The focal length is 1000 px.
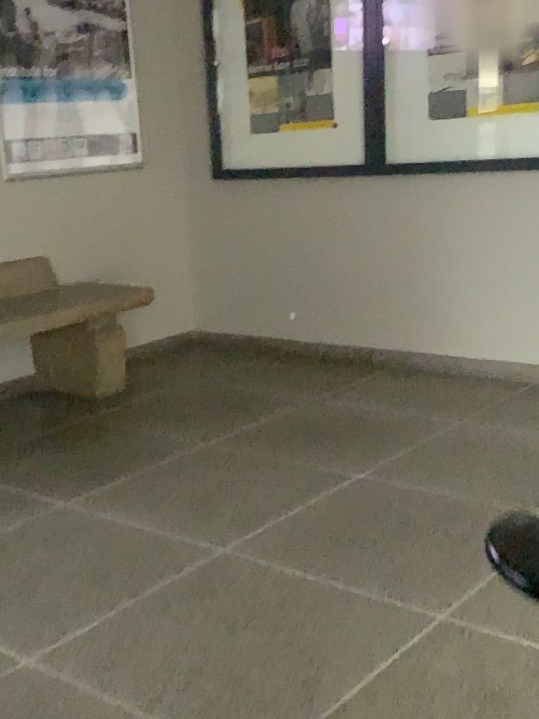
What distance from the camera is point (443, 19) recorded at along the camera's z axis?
4.22 metres

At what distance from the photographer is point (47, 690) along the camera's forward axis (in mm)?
2127

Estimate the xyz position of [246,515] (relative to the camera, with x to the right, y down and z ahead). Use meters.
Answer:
(-0.07, 0.48, 3.07)

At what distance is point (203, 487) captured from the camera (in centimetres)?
332

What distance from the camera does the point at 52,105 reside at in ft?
15.2

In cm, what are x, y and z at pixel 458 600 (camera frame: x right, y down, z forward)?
(45, 58, 242)

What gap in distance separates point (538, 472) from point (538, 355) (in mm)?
1126

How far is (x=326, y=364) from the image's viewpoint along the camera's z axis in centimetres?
479

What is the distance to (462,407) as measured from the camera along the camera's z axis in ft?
13.3

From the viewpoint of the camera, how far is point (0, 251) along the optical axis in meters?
4.51

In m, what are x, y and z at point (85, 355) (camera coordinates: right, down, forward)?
(-0.81, -0.02, 4.36)

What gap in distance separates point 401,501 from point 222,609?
0.84 meters

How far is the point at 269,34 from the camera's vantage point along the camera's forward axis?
188 inches

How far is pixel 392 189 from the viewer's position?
4541mm

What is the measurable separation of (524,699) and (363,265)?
2.94 meters

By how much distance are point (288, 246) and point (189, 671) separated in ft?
9.99
